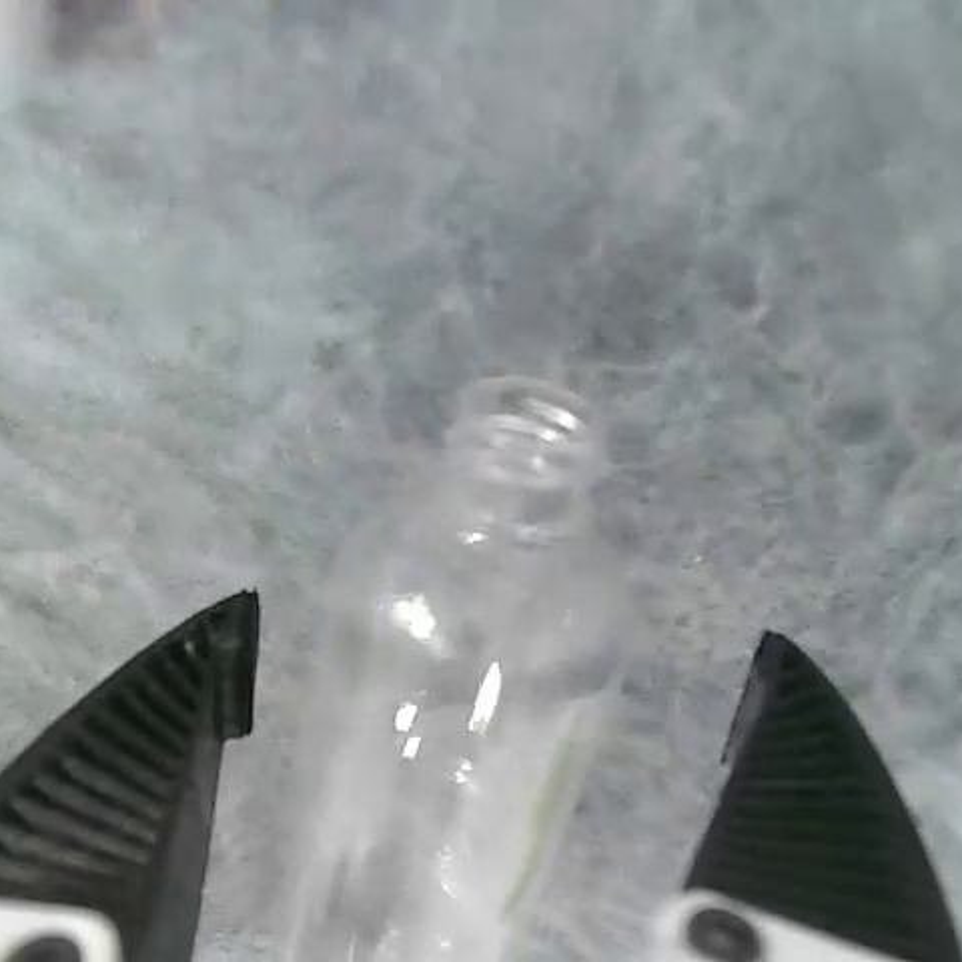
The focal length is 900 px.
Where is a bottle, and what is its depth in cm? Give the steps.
Pixel: (475, 636)
Edges: (324, 655), (610, 706)
Span in pixels = sqrt((610 - 324)**2 + (706 - 655)**2) = 291 px
True span ~ 5.0 cm
Depth = focal length * true span / span in pixels = 900 * 5.0 / 291 = 15.5 cm
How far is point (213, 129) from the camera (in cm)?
11.9
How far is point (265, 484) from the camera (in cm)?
14.3
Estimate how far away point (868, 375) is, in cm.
12.4
